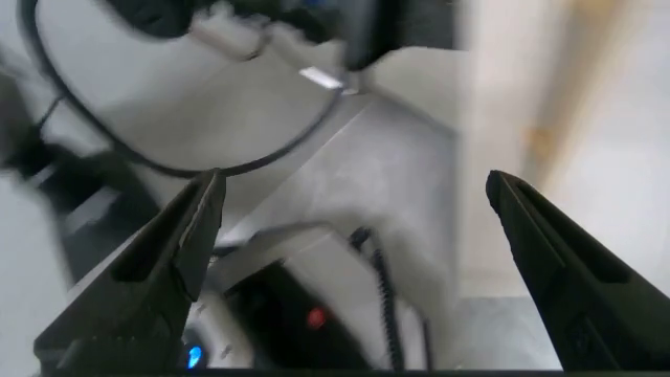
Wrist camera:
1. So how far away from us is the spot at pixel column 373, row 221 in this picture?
It's roughly 85.3 cm from the lens.
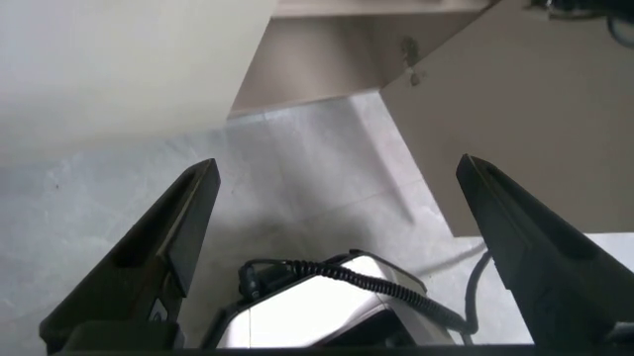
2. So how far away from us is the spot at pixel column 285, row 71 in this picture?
It's roughly 62.5 cm from the lens.
